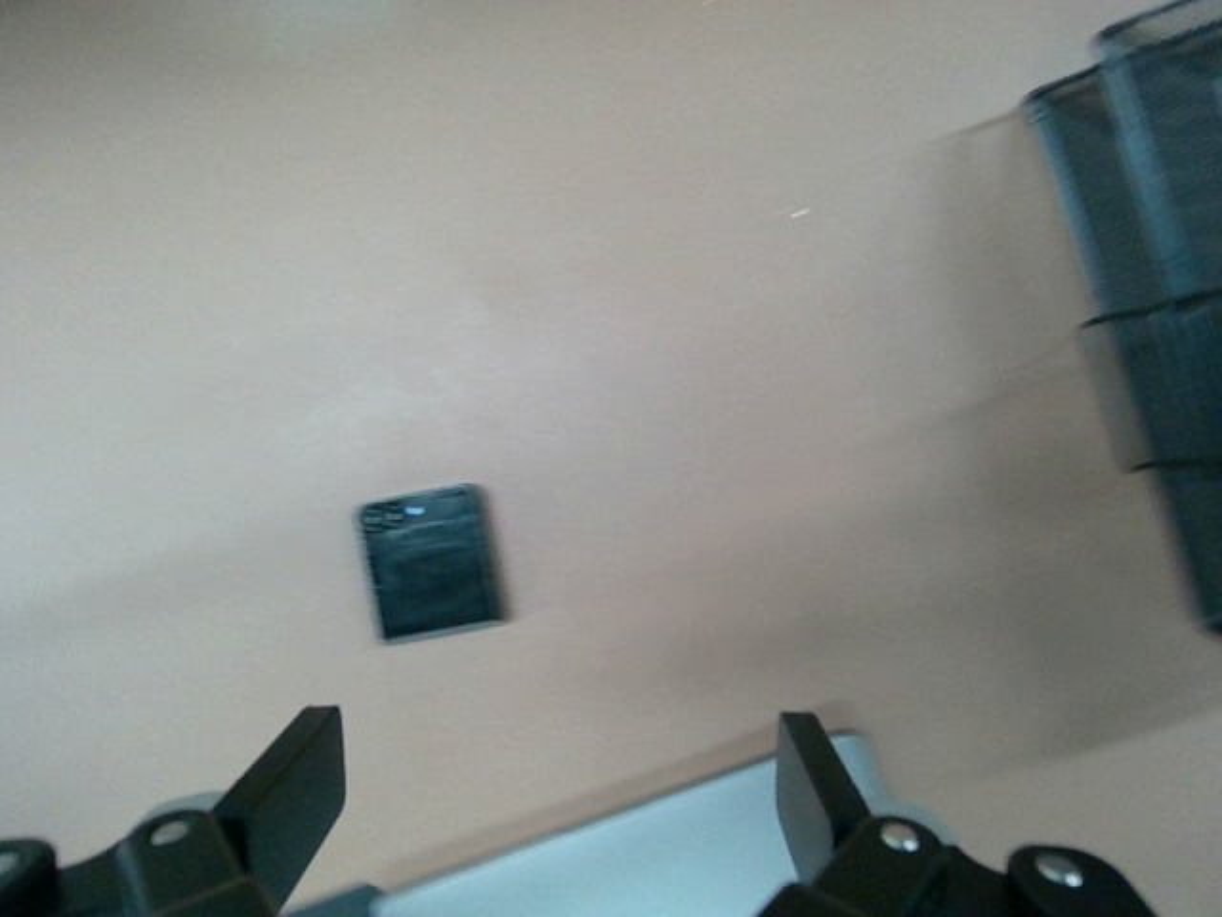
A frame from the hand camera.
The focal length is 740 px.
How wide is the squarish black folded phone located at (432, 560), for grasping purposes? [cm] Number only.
7.9

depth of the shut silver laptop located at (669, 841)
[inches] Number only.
17.1

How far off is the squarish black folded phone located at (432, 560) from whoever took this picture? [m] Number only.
0.438

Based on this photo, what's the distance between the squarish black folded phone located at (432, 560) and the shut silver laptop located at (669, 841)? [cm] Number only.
21.7

